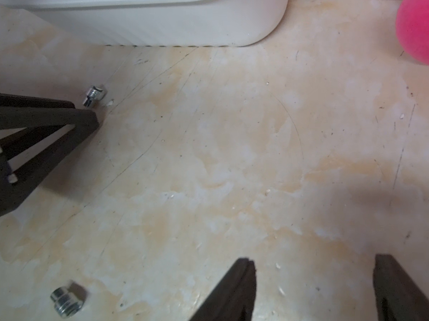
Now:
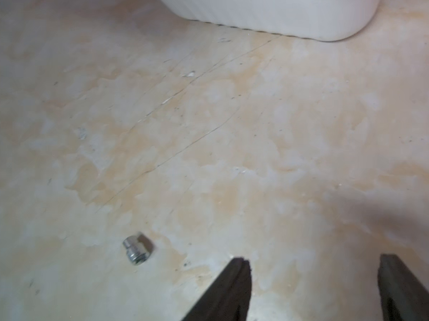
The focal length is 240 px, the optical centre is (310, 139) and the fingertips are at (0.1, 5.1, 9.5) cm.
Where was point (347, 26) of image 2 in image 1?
[259, 27]
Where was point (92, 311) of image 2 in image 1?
out of view
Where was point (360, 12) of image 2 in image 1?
[267, 11]
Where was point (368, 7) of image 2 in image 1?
[276, 5]
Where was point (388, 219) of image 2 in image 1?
[317, 217]
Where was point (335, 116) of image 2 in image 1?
[258, 121]
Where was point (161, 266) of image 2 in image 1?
[96, 312]
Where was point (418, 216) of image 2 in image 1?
[345, 208]
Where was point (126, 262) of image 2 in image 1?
[57, 316]
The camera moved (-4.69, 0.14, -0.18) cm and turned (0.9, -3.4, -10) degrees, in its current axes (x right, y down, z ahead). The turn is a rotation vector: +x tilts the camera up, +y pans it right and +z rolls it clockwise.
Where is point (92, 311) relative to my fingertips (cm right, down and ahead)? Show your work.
Match in image 1: out of view, so can't triangulate
Estimated depth ≈ 17.5 cm
Right of the camera ≈ -15.9 cm
Down from the camera ≈ 11.8 cm
From the fingertips = (right, down, depth) − fingertips = (-15.9, 11.8, 17.5) − (0.1, 5.1, 9.5) = (-16.0, 6.7, 8.0) cm
Would the fingertips close on that exact spot? no
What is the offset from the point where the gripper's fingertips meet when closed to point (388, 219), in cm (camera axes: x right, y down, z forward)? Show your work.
Match in image 1: (317, 217)
Lens distortion: small
Without the rotation = (317, 217) rotated by (-0.9, 3.4, 10) degrees = (317, 223)
Disparity in x = 317 − 388 = -71 px
Pixels from centre = 317 − 310 = 7 px
Depth = (focal length × move right − pixels from centre × move ahead) / disparity = (240 × (-4.69) − 7 × (-0.18)) / (-71) = (-1125.6 − (-1.26)) / (-71) = -1124.34 / (-71) = 15.8 cm
Right of the camera ≈ 5.2 cm
Down from the camera ≈ 5.0 cm
From the fingertips = (right, down, depth) − fingertips = (5.2, 5.0, 15.8) − (0.1, 5.1, 9.5) = (5.1, -0.1, 6.3) cm
Would the fingertips close on that exact spot? no
